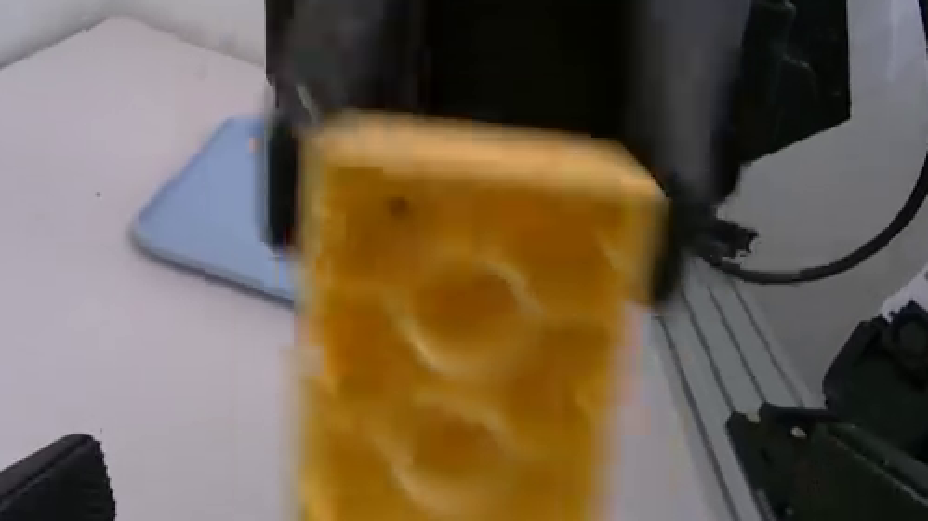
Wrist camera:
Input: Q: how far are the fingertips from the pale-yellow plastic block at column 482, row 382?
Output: 0.032 m
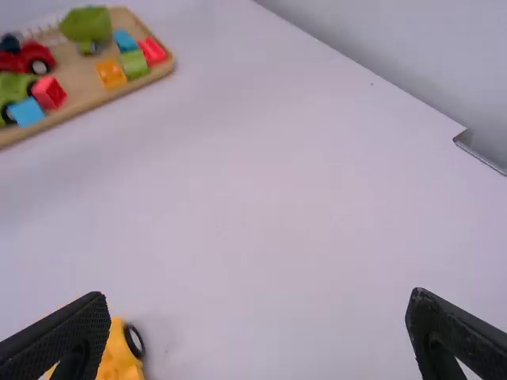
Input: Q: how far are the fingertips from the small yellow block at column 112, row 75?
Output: 0.439 m
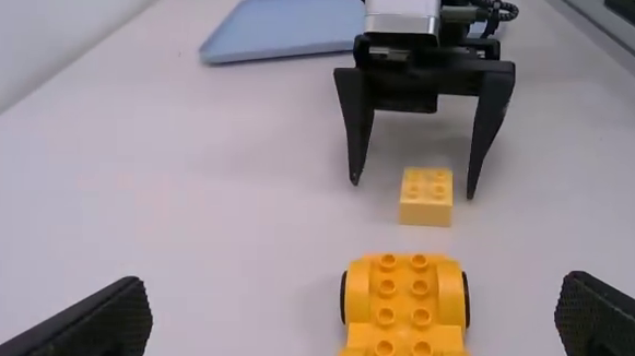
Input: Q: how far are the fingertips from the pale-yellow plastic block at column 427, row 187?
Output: 0.182 m
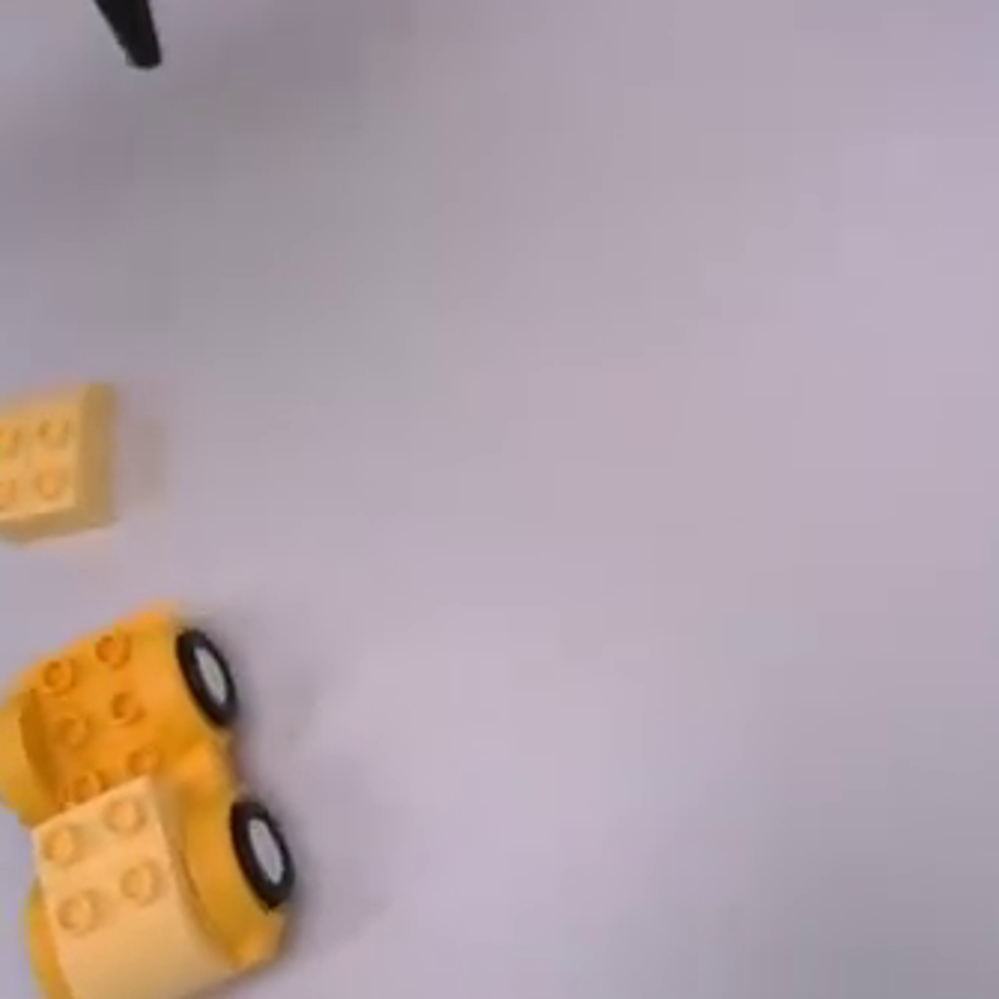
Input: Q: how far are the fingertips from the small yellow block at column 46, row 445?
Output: 0.285 m
